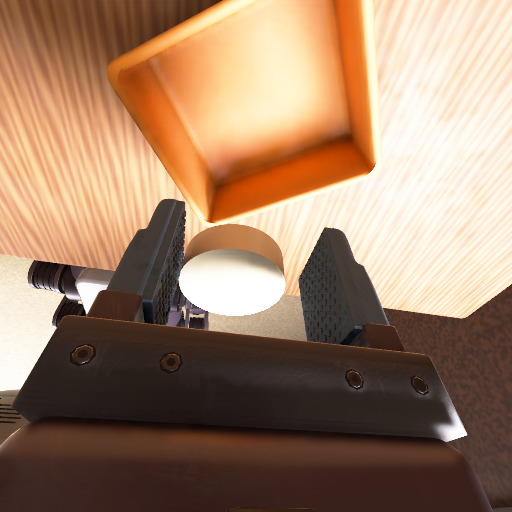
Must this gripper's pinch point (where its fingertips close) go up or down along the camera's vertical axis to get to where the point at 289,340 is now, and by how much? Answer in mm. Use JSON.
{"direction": "down", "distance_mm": 27}

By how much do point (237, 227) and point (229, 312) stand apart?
2.17 inches

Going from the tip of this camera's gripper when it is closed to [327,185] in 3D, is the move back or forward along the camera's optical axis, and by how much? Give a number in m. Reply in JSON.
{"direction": "forward", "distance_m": 0.064}

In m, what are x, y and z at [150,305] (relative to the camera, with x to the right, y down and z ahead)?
(-0.030, 0.014, 0.077)

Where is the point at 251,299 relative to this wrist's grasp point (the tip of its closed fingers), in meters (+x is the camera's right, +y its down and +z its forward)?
(0.001, 0.030, 0.021)

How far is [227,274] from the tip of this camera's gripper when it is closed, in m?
0.02

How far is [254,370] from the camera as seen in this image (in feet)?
0.20

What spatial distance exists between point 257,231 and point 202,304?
0.05m

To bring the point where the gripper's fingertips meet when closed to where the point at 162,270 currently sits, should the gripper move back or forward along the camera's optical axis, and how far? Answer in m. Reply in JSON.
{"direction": "back", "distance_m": 0.046}

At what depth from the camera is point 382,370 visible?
6.9cm

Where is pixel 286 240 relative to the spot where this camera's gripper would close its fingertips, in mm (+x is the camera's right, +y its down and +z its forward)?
(39, -13, 191)

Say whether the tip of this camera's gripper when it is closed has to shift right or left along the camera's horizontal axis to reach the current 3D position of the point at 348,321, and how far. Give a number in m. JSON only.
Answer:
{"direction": "right", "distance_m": 0.034}

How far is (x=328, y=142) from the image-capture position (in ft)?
0.76

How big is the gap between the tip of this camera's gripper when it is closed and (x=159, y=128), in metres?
0.11

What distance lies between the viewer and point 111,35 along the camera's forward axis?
19.0 centimetres

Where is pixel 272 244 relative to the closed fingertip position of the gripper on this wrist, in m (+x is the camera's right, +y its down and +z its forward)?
(0.012, -0.001, 0.009)

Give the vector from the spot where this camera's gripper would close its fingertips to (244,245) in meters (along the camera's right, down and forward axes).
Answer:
(-0.002, 0.000, -0.004)

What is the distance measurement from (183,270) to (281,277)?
0.05 m

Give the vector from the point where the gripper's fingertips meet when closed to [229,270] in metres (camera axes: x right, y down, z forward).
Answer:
(-0.010, 0.012, 0.004)

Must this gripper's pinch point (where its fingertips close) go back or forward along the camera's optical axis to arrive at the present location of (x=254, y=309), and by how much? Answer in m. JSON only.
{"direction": "forward", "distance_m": 0.028}
